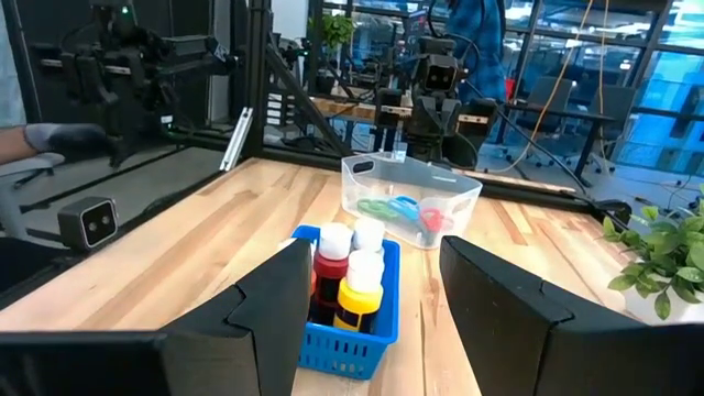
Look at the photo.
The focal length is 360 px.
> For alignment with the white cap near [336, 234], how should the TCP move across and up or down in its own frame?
The sideways and vertical offset from the gripper's axis to the white cap near [336, 234] is 2.3 cm left and 8.0 cm down.
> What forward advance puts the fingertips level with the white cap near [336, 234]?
The along-axis distance from the fingertips to the white cap near [336, 234] works out to 17.3 cm.
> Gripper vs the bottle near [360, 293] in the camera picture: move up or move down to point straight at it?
From the wrist cam's viewpoint, getting the tool on the bottle near [360, 293] means going down.
